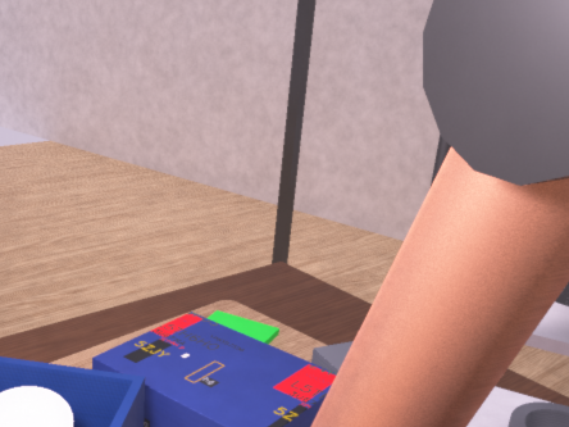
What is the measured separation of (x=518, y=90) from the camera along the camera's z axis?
315mm

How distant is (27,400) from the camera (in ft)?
2.208

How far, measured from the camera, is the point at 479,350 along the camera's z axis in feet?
1.282

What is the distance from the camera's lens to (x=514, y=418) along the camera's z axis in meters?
0.814

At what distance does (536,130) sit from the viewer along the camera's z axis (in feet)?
1.017

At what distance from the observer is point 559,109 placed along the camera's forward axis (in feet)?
0.989

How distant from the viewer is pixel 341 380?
17.96 inches
